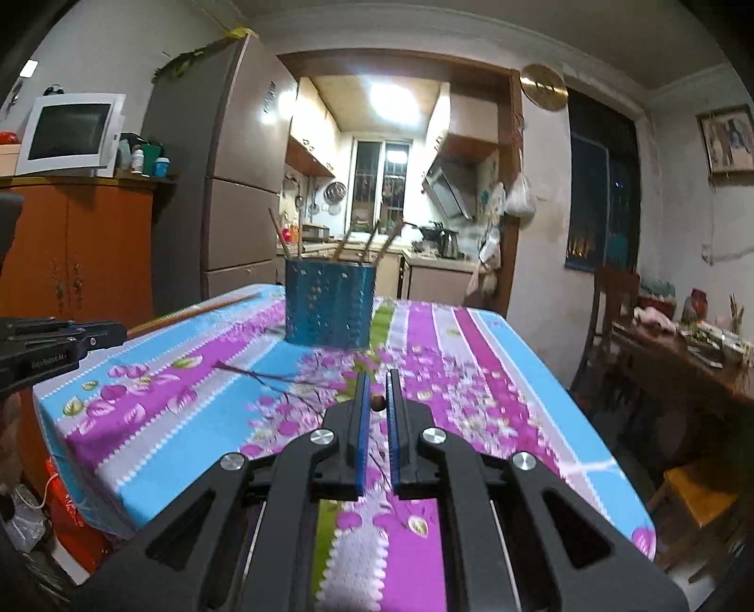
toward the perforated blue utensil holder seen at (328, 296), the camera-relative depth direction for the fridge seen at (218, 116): closer
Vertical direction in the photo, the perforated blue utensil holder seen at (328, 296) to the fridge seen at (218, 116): up.
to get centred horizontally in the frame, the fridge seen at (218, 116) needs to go right.
